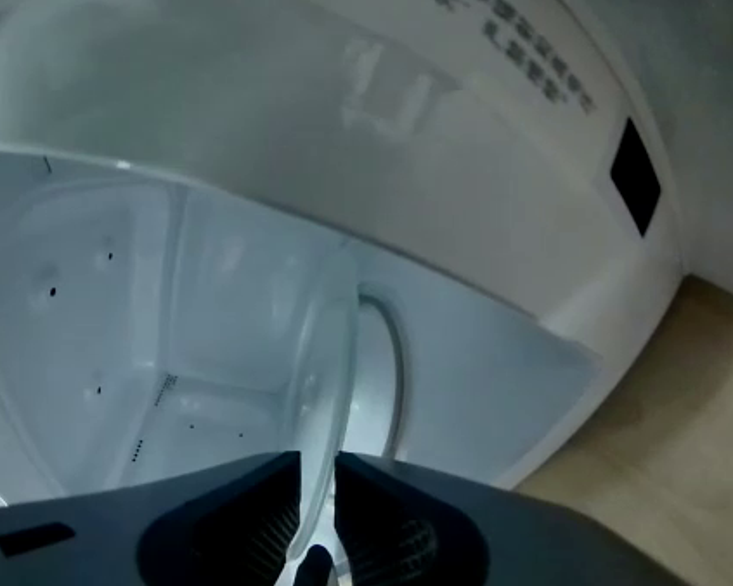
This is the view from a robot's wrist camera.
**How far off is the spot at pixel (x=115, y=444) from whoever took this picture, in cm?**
15.2 cm

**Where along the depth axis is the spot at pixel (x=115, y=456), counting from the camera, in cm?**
14.6 cm

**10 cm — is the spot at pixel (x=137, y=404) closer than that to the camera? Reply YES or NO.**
NO

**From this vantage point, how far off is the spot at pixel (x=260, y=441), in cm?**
27.6 cm

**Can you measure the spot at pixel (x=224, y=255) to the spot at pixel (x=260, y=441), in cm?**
22.8 cm

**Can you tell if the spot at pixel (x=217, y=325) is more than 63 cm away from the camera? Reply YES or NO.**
NO

